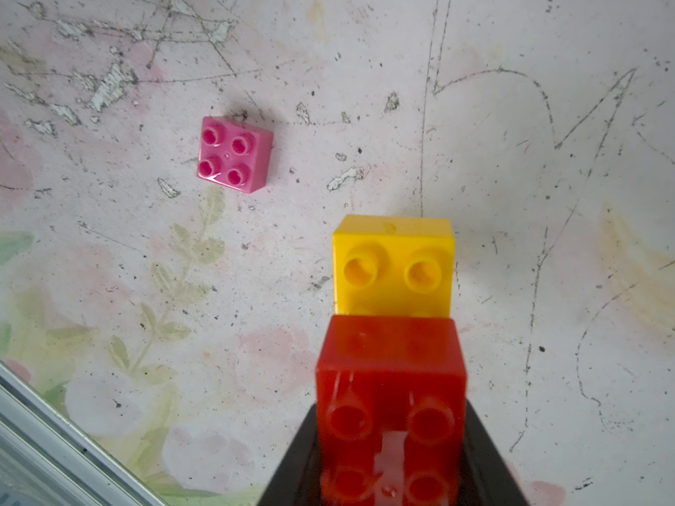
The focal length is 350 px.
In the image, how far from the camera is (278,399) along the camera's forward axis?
0.266 m

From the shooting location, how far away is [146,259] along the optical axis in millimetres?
250

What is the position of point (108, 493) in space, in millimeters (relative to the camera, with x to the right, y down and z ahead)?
(-188, 186, 335)

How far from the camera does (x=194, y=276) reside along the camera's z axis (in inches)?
9.72

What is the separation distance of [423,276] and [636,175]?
167mm

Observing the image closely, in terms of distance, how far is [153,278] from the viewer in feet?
0.834

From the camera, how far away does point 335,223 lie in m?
0.213

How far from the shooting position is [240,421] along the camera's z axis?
0.281 metres

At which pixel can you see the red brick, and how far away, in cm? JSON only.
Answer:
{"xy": [391, 350], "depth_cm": 7.8}

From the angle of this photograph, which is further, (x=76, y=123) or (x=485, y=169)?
(x=76, y=123)

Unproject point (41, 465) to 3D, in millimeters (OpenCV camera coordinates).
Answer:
(-241, 163, 339)

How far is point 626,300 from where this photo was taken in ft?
0.618

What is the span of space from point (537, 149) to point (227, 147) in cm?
16.7

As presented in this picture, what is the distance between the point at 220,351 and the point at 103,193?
0.400 feet

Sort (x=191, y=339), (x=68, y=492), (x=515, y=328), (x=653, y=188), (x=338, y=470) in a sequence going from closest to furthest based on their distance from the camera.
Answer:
(x=338, y=470), (x=653, y=188), (x=515, y=328), (x=191, y=339), (x=68, y=492)

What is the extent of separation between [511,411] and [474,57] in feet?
0.689

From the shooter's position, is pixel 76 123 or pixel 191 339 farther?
pixel 191 339

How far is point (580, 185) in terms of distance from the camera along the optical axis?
0.174 metres
